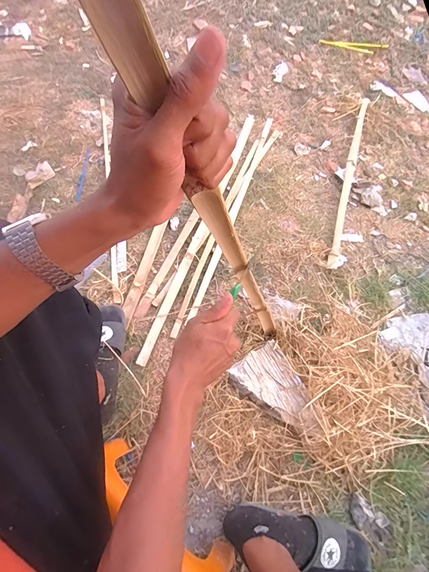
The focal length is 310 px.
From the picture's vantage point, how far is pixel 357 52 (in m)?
1.357

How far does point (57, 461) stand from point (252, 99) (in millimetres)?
1307

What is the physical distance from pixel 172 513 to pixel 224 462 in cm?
39.7

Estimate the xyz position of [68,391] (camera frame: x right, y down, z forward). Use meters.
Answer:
(-0.166, 0.120, 0.358)

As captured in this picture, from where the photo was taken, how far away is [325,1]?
4.888 ft

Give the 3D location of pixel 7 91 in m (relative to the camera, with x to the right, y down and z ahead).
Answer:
(-0.780, -0.732, 1.187)

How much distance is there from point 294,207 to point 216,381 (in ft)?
1.965

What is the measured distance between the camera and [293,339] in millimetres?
731

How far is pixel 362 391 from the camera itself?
0.662 m

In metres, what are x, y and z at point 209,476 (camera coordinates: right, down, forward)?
(-0.011, 0.387, 0.639)

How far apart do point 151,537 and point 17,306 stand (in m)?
0.228

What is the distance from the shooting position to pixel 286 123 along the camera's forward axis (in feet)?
3.841

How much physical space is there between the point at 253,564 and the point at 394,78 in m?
1.678

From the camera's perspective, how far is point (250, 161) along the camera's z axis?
1058mm

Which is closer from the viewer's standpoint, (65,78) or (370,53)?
(65,78)

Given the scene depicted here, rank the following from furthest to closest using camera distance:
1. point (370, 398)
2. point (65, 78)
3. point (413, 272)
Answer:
1. point (65, 78)
2. point (413, 272)
3. point (370, 398)

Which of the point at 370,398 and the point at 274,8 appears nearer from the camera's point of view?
the point at 370,398

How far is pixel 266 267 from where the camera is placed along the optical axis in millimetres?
885

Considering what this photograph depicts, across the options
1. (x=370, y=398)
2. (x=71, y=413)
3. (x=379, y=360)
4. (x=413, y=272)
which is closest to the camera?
(x=71, y=413)

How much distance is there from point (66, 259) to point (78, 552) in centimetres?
30.9

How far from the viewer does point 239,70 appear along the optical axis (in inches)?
50.11

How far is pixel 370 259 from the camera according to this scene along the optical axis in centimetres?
92.4

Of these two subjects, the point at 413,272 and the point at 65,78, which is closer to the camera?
the point at 413,272
